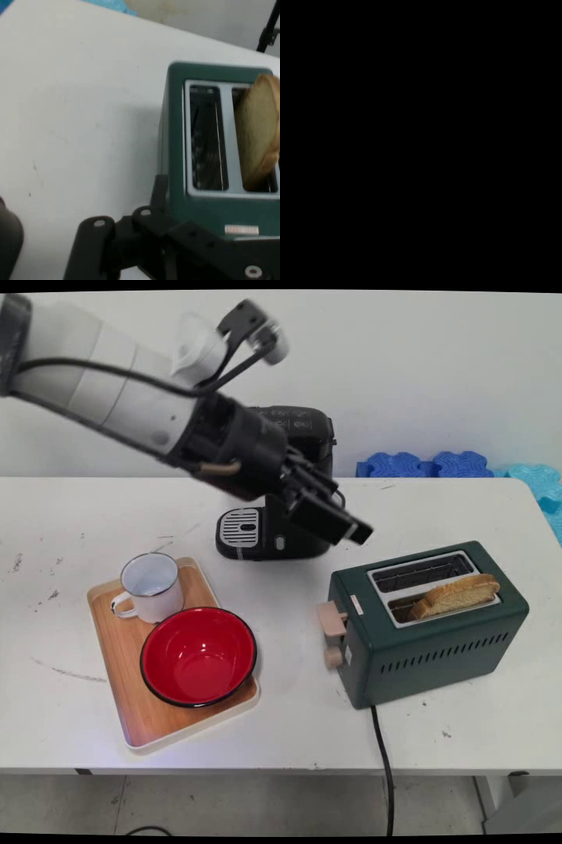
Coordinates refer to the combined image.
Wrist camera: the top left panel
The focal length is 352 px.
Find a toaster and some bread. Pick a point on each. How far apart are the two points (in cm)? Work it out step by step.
Toaster: at (175, 146), depth ≈ 35.5 cm
Bread: at (263, 136), depth ≈ 35.3 cm
Gap across the image ≈ 8.8 cm
Depth gap = 35.5 − 35.3 = 0.2 cm
Distance = √(gap across the image² + depth gap²) = √(8.8² + 0.2²) = 8.8 cm
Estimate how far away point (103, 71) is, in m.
0.603
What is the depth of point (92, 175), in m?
0.496
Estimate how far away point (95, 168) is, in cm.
50.2
